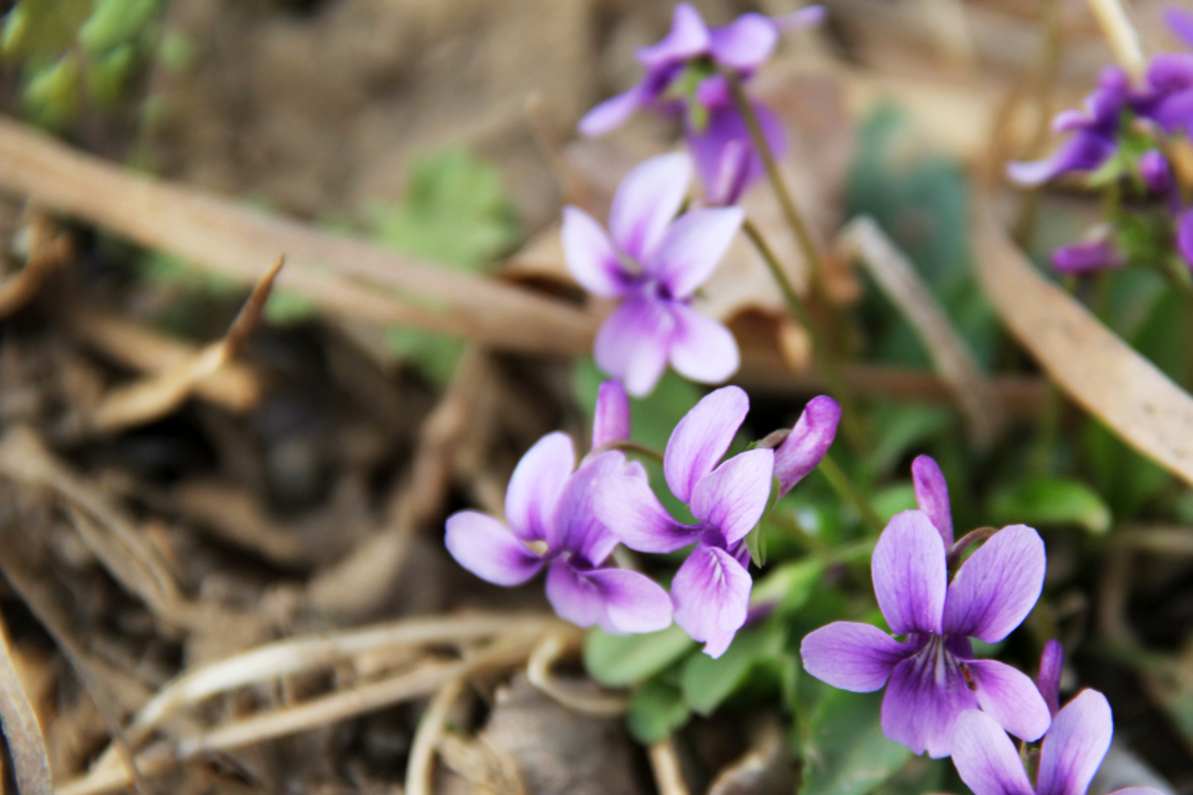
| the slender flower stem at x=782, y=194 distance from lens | 4 in |
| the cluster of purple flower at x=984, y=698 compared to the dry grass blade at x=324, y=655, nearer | the cluster of purple flower |
